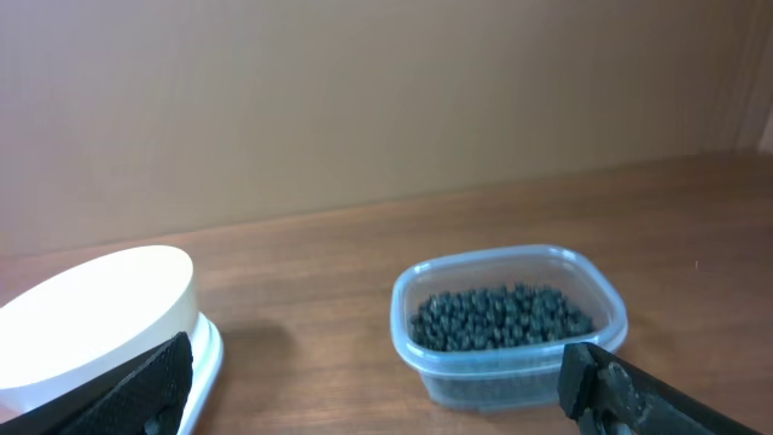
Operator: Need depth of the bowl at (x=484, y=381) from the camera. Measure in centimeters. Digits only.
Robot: 25.9
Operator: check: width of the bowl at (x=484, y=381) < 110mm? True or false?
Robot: false
